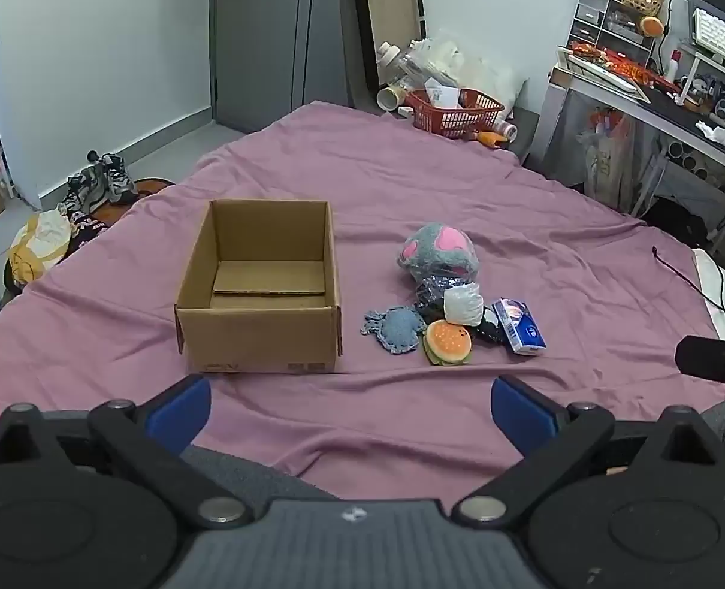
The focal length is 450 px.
Point (180, 471) sits 2.7 inches from the camera.
Taking depth into account, point (71, 194) and point (571, 293) are 57.2 inches apart.
Of point (95, 240) and point (602, 208), the shallower in depth is point (95, 240).
Point (571, 293) lies at roughly 23.1 inches from the camera.
Relative to the camera, point (595, 79) sits at a depth of 28.5 inches.
The 3D distance between point (239, 260) and point (180, 471) comes to 21.1 inches.
